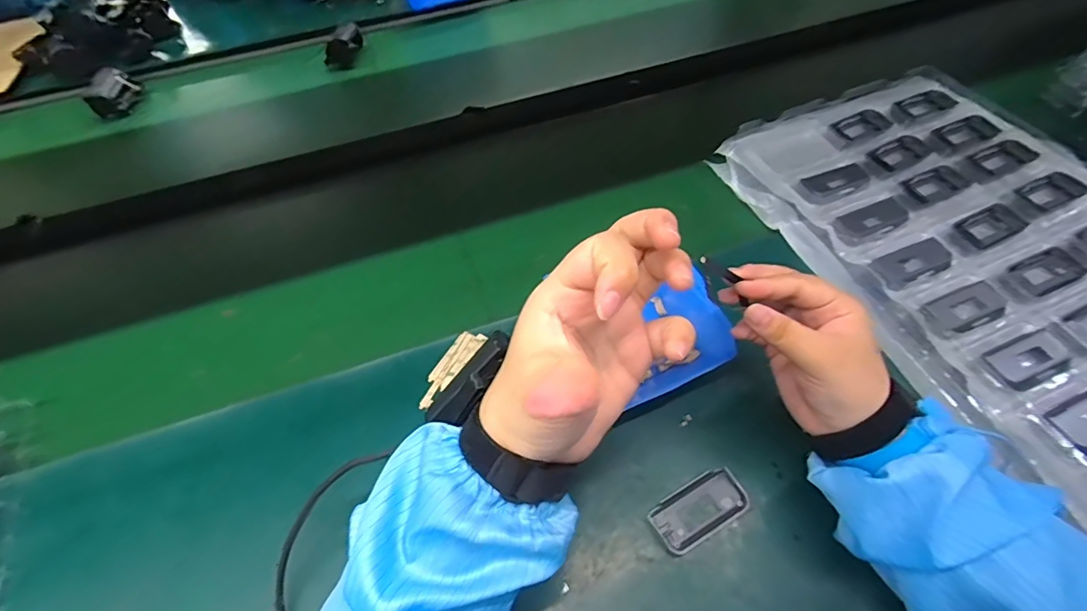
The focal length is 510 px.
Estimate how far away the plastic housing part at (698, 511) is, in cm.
39.9
